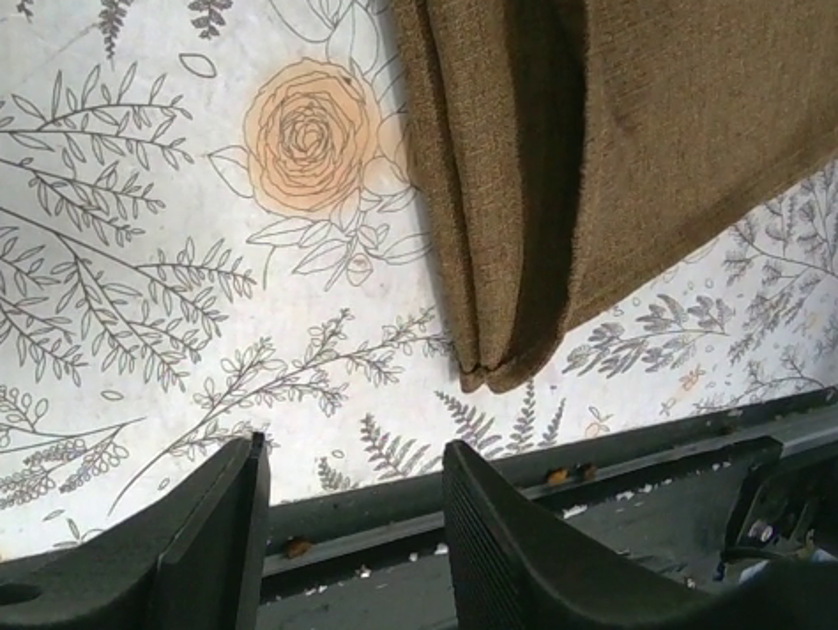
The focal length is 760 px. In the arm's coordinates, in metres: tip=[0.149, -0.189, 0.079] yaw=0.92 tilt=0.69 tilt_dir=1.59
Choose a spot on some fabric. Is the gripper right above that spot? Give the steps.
Fabric: at (646, 53)
Where the gripper would land: (207, 318)
Offset right in the image ≈ 0.153 m
Offset up in the image ≈ 0.060 m
Image right, in the arm's axes = (cos(yaw), sin(yaw)) = (cos(0.92), sin(0.92)) = (0.606, 0.796)
Image up, in the arm's axes = (-sin(yaw), cos(yaw)) = (-0.796, 0.606)
Move = offset right * image right + offset up * image up = 0.153 * (0.606, 0.796) + 0.060 * (-0.796, 0.606) = (0.045, 0.158) m
Goal = tip + move = (0.149, -0.189) + (0.045, 0.158) = (0.194, -0.031) m
Distance to move = sqrt(0.045^2 + 0.158^2) = 0.164 m
Lined up (within 0.02 m)? 0.164 >= 0.02, so no
